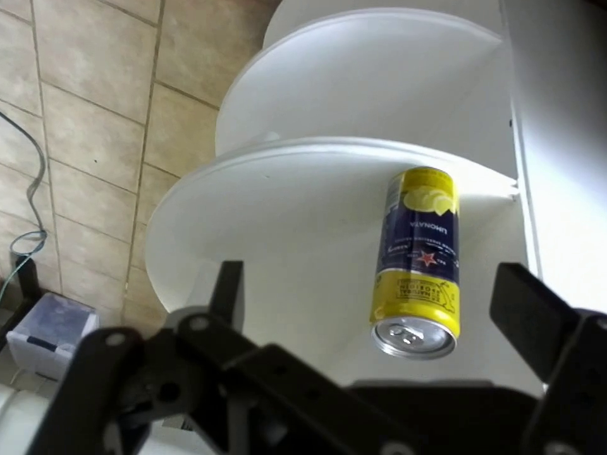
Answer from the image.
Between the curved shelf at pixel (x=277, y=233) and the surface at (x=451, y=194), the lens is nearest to the surface at (x=451, y=194).
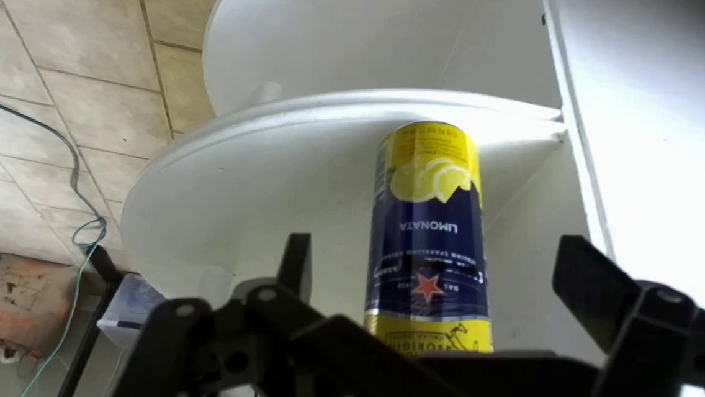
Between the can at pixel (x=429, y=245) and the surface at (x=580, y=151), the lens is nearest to the can at pixel (x=429, y=245).
